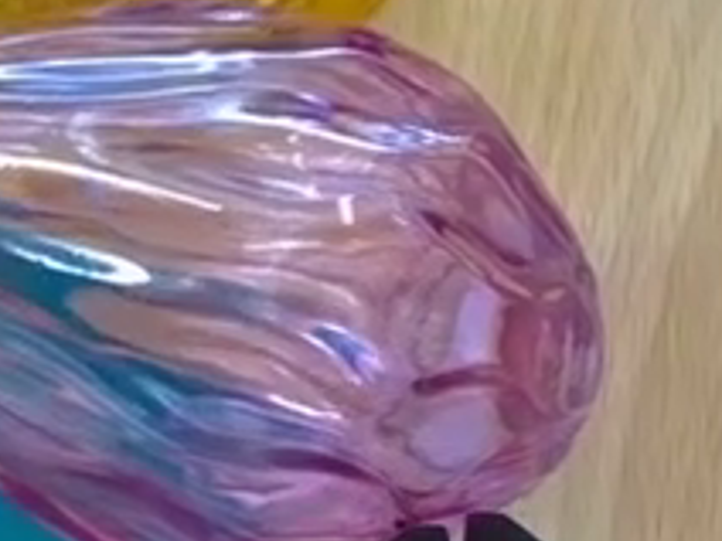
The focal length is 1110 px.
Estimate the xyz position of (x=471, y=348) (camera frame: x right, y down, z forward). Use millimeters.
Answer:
(10, 7, 104)

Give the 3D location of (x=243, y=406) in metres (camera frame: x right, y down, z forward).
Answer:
(-0.010, 0.012, 0.094)

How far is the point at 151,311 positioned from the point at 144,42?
25 millimetres

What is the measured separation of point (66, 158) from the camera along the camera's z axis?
0.09m

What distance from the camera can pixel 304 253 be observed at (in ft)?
0.32

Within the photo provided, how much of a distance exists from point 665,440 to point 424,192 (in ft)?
0.19

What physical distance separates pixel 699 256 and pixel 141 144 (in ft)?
0.26

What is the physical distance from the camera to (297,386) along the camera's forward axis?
95mm

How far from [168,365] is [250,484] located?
13 millimetres

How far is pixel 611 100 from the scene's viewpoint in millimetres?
155

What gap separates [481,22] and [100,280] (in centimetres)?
9.6

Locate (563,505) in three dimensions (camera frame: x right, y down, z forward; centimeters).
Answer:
(2.7, 3.2, 14.8)

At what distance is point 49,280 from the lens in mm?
91

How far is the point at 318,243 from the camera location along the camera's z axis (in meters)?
0.10

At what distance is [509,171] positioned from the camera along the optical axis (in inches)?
4.32

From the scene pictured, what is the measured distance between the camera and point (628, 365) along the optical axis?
14.6 centimetres

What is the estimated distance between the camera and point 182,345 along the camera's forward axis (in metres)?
0.09
